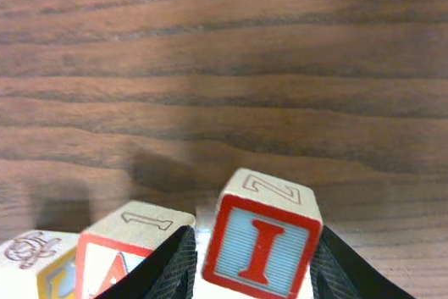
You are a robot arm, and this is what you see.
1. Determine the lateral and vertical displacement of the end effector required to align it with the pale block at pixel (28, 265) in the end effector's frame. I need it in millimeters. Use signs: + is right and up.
-77, -7
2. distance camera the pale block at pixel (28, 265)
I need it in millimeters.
95
